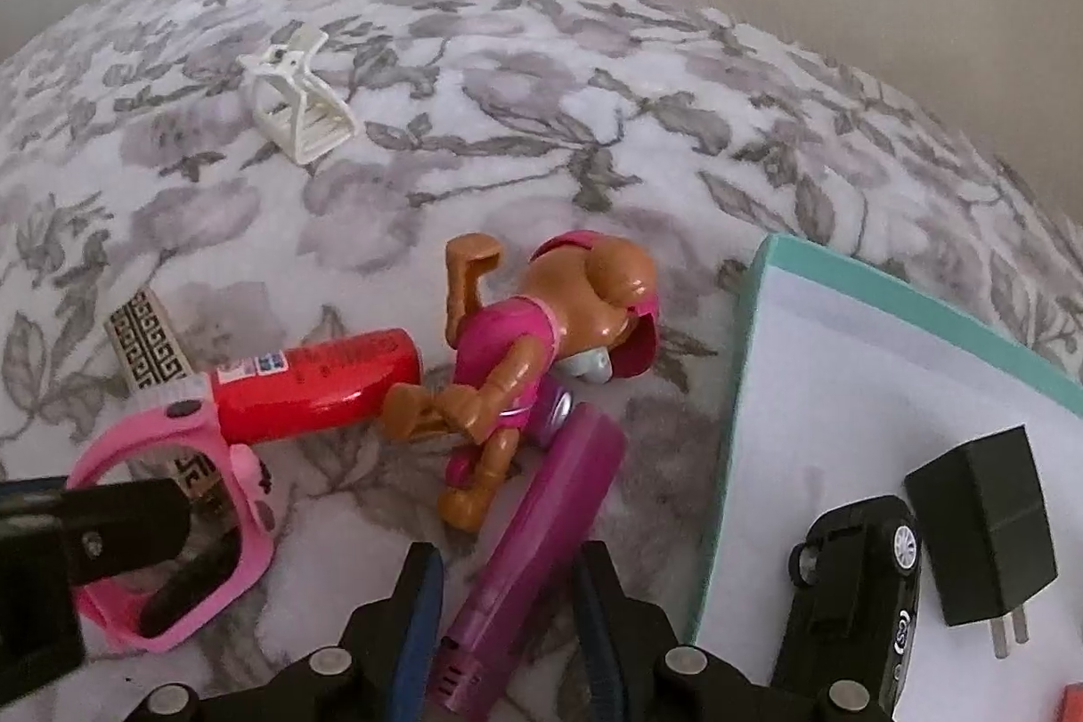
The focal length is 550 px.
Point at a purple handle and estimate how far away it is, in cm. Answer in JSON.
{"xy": [535, 571], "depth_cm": 11.7}
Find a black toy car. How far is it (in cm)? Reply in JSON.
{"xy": [860, 588], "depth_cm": 9.8}
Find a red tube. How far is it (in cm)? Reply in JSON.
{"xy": [315, 374], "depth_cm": 12.1}
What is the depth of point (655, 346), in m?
0.137
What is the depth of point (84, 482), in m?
0.100
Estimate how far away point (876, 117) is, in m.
0.236
